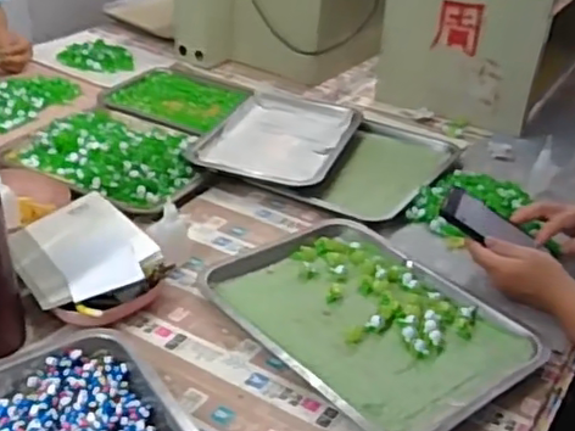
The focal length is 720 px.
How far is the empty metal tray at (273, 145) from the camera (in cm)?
116.1
